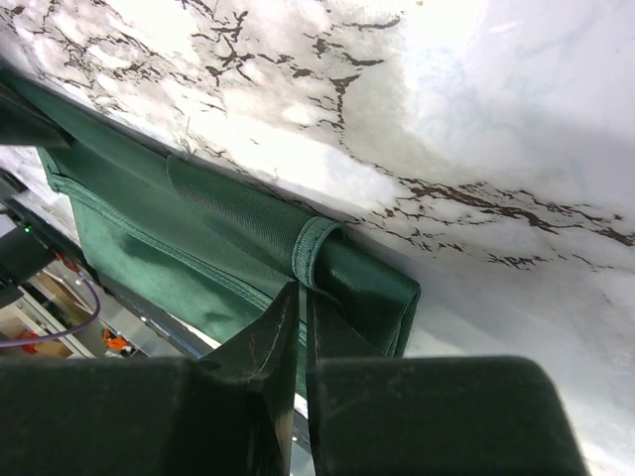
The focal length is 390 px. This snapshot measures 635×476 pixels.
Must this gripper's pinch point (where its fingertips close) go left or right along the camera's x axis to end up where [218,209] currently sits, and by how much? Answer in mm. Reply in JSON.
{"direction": "left", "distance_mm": 30}

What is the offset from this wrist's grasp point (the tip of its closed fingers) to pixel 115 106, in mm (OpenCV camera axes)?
(-76, -73, 6)

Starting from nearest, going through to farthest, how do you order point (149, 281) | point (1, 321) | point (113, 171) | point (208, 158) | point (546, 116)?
1. point (546, 116)
2. point (208, 158)
3. point (113, 171)
4. point (149, 281)
5. point (1, 321)

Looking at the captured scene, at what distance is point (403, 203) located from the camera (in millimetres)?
98

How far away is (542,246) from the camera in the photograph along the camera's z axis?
0.269ft

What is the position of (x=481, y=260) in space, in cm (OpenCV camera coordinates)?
(3.9, 0.5, 9.5)

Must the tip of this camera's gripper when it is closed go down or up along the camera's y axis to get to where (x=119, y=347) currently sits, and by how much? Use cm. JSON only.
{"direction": "down", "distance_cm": 57.7}

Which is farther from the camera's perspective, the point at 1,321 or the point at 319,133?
the point at 1,321

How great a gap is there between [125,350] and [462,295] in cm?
234.8

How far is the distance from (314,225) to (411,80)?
2.08 inches

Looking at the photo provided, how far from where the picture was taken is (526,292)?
9.3 centimetres

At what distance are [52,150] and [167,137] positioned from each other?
0.121 metres

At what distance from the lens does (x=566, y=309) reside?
90 millimetres

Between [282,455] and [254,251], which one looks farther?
[254,251]

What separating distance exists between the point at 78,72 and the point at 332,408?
0.176 meters

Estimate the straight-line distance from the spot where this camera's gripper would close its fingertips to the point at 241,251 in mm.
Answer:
32

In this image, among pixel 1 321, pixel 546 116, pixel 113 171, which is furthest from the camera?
pixel 1 321

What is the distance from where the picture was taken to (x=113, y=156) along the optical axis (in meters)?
0.171

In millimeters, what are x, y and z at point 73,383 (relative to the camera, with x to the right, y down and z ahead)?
(-21, 12, 33)

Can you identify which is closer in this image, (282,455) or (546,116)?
(546,116)

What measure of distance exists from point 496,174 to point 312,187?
54 millimetres

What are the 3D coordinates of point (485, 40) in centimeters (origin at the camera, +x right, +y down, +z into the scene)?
(2.7, -3.2, 6.2)

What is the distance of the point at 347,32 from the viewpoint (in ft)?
0.247

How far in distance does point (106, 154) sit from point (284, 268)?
0.107 metres

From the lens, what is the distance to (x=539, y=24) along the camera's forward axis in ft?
0.186

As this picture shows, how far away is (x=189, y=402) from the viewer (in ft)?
0.132

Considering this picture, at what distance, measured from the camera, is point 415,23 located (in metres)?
0.067
